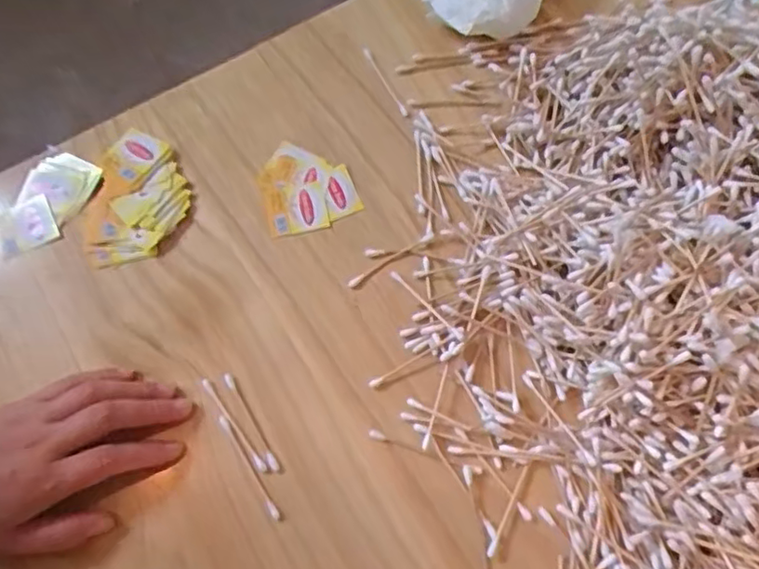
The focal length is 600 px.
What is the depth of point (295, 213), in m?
0.43
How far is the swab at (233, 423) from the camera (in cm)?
38.1
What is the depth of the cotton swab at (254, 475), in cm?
37.3
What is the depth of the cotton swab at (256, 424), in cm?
38.3
